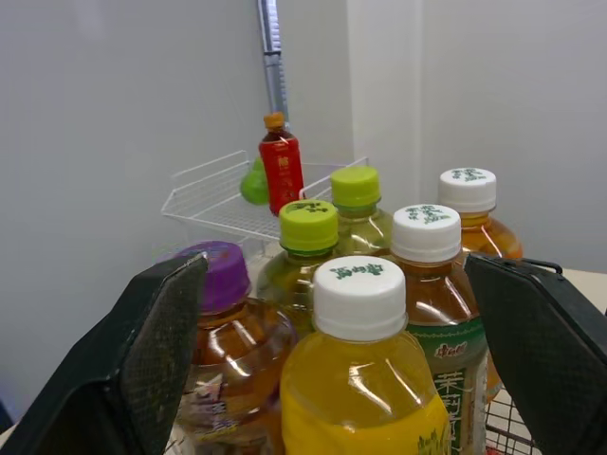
Between the spot at 273,272 and the spot at 222,434, the greater distance from the camera belongs to the spot at 273,272.
Looking at the spot at 444,418 and the spot at 480,176, what sits nearer the lens is the spot at 444,418.
The distance between the lens and the spot at 466,343 is 16.2 cm.
From the lens, the spot at 321,413 is about 12.0 cm away.
The camera is separated from the spot at 344,355 by 12.5 cm.
The vector from the spot at 466,343 to the spot at 321,413 has a length of 7.8 cm.
The Euclidean distance from the spot at 222,434 to the spot at 344,355 measures 6.6 cm.
